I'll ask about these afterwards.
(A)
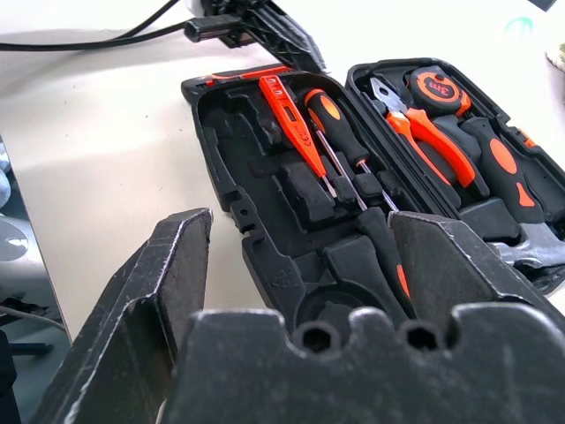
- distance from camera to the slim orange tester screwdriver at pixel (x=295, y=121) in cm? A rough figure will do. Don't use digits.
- twenty-seven centimetres
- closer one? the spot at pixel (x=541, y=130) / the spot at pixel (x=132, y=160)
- the spot at pixel (x=132, y=160)
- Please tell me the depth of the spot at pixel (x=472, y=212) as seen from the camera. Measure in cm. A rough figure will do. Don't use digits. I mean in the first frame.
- twenty-six centimetres
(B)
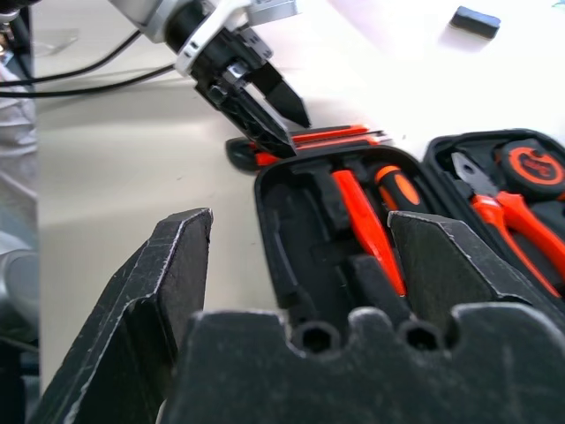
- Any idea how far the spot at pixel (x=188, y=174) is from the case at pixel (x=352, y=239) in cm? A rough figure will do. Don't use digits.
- fourteen centimetres
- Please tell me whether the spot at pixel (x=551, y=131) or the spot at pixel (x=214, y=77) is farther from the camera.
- the spot at pixel (x=551, y=131)
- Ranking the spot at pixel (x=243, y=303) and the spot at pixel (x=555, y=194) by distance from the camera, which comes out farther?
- the spot at pixel (x=555, y=194)
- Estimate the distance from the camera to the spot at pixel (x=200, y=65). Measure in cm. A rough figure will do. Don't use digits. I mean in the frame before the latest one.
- thirty-three centimetres
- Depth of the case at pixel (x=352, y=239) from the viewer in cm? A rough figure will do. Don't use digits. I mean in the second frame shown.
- twenty-five centimetres
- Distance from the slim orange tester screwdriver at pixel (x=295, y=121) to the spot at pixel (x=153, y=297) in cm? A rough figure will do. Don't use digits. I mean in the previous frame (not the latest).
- twenty-three centimetres
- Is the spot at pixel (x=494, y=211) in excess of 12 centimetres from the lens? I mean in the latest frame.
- yes
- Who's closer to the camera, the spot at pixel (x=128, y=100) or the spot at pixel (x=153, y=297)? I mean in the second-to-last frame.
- the spot at pixel (x=153, y=297)
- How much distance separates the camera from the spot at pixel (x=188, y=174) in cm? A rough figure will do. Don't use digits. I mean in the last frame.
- twenty-eight centimetres
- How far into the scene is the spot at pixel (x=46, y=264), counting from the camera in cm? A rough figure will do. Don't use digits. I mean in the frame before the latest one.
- twenty-one centimetres
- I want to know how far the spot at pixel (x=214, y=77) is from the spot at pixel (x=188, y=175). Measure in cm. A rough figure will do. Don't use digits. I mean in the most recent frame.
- eight centimetres
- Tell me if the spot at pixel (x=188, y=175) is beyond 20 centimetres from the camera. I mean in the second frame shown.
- yes
